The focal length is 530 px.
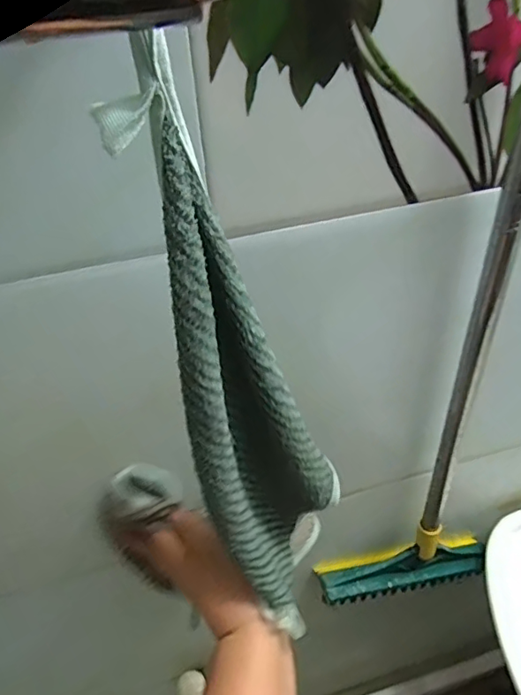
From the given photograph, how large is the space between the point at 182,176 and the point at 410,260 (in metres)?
0.221

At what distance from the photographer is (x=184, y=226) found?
8.85 inches

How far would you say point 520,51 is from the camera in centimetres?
28.3

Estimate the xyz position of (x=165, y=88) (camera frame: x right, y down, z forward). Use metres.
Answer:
(-0.036, -0.097, 0.199)

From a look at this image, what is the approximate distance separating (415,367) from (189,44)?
302 millimetres

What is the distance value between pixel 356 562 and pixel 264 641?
269 mm

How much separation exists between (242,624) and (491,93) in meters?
0.356

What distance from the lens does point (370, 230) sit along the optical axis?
0.380 meters

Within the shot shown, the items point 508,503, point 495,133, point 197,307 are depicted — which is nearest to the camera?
point 197,307

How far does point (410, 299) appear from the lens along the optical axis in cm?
40.8

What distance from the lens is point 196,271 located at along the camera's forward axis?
0.237 m

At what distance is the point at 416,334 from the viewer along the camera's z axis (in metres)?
0.428

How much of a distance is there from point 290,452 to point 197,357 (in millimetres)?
107

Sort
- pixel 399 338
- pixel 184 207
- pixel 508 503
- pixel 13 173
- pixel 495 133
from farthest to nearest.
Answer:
pixel 508 503 > pixel 399 338 > pixel 495 133 > pixel 13 173 > pixel 184 207

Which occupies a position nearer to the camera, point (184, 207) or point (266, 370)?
point (184, 207)

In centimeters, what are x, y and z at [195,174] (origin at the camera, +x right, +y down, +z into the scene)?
(-2.7, -7.2, 22.3)

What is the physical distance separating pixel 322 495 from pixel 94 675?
53.2 centimetres

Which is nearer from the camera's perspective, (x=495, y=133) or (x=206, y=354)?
(x=206, y=354)

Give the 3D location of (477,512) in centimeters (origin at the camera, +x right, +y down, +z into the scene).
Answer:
(25.6, 19.5, 62.9)

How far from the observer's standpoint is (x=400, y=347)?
1.442ft

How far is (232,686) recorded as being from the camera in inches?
12.78

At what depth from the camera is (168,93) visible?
20.1 cm

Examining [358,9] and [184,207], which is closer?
[184,207]
